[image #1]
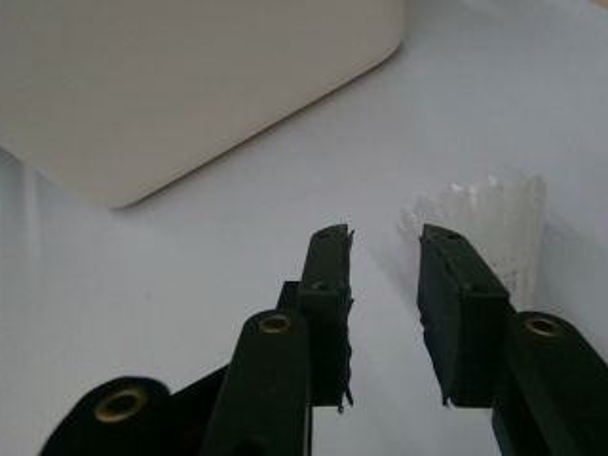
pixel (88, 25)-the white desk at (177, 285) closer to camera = pixel (88, 25)
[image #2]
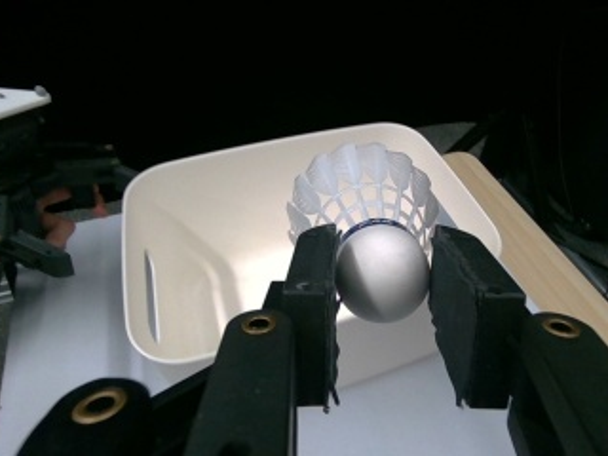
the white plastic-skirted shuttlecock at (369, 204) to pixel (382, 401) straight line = 289 mm
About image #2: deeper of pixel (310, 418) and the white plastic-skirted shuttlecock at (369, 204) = pixel (310, 418)
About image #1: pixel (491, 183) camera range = 205 mm
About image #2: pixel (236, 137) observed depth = 1276 mm
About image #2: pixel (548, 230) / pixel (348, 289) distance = 1531 mm
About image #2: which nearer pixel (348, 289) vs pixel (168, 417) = pixel (168, 417)
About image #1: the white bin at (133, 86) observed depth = 211 mm
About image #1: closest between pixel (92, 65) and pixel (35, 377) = pixel (92, 65)
